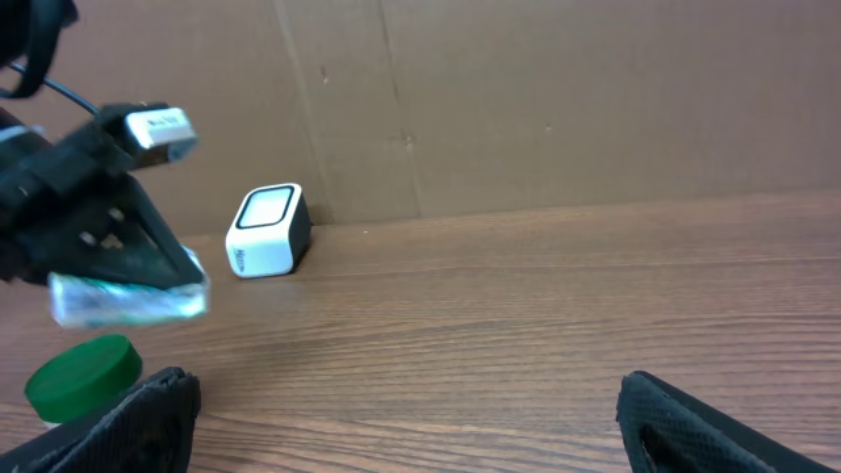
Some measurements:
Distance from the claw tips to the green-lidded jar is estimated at 31.3 centimeters.
